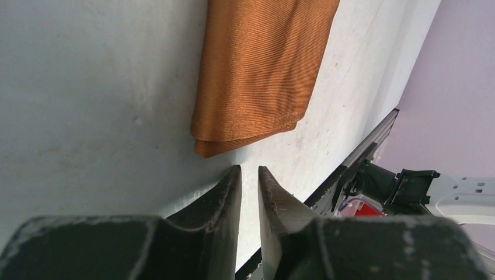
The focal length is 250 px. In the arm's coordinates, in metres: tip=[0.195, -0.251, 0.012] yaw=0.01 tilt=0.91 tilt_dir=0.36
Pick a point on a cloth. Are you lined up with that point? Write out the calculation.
Cloth: pixel (267, 34)
Spot straight below the gripper: (238, 166)
Gap right in the image ≈ -0.004 m
Gap up in the image ≈ 0.079 m
Image right, in the arm's axes = (cos(yaw), sin(yaw)) = (cos(0.01), sin(0.01)) = (1.000, 0.010)
Image up, in the arm's axes = (-sin(yaw), cos(yaw)) = (-0.010, 1.000)
Move = gap right × image right + gap up × image up = -0.004 × (1.000, 0.010) + 0.079 × (-0.010, 1.000) = (-0.005, 0.079) m
Goal = tip + move = (0.195, -0.251) + (-0.005, 0.079) = (0.190, -0.172) m
Distance to move = √((-0.005)² + 0.079²) = 0.079 m
Lined up (within 0.02 m)? 0.079 ≥ 0.02, so no
